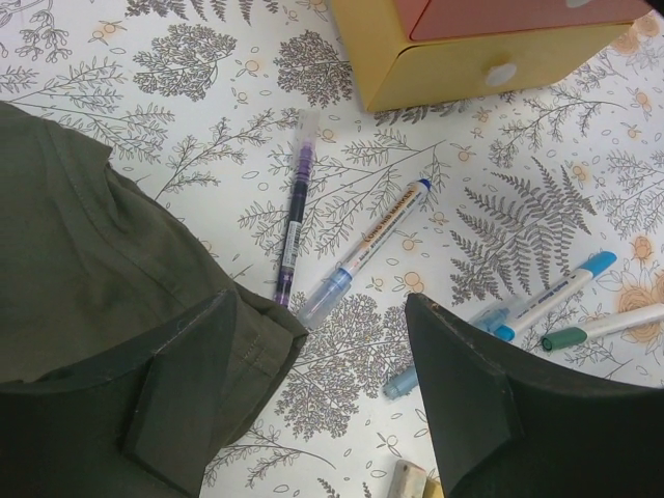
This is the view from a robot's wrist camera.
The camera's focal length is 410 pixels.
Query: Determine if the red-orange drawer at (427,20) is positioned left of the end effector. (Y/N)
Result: N
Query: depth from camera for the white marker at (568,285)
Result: approximately 298mm
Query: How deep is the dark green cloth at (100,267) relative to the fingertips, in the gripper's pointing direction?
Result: approximately 40mm
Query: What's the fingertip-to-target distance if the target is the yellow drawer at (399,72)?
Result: approximately 174mm
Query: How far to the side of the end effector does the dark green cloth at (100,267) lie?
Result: left 110mm
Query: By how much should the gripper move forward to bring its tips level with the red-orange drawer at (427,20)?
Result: approximately 152mm
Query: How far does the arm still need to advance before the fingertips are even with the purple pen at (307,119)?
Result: approximately 171mm
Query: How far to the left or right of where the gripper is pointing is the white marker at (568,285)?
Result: right 181mm
